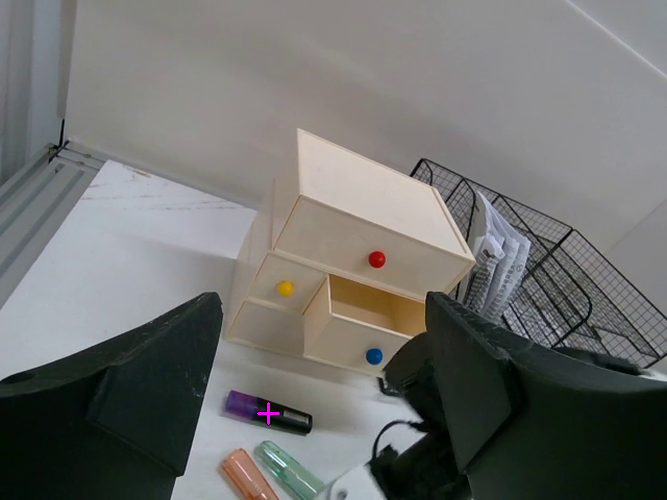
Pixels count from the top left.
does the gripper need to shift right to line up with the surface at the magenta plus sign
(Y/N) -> N.
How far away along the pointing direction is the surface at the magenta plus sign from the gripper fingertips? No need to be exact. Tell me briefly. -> Approx. 72 mm.
